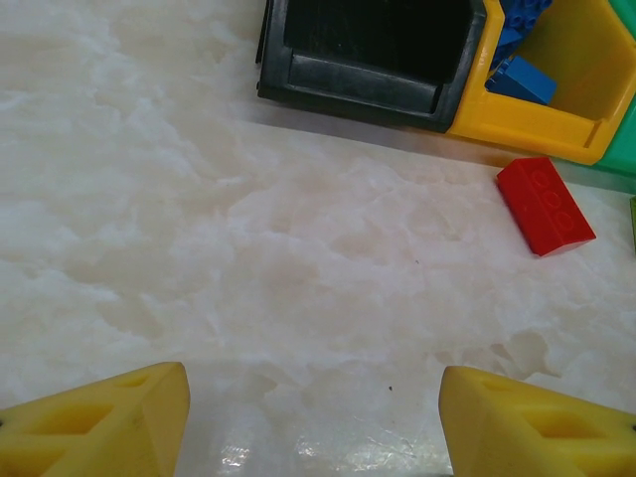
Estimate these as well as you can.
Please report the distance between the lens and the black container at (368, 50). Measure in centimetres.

About 29.7 cm.

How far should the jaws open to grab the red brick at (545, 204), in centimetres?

My estimate is 3.8 cm.

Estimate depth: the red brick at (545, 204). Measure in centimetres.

Approximately 24.7 cm.

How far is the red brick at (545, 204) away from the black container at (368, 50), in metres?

Roughly 0.169 m in a straight line.

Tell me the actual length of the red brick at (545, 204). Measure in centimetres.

My estimate is 6.4 cm.

